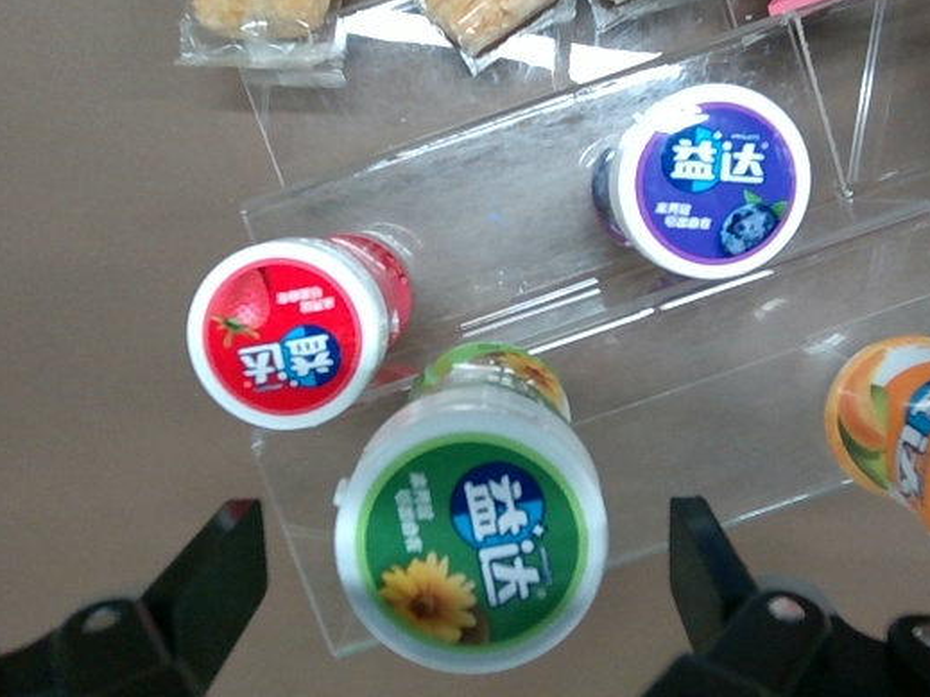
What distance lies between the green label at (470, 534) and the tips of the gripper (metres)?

Approx. 0.022 m.

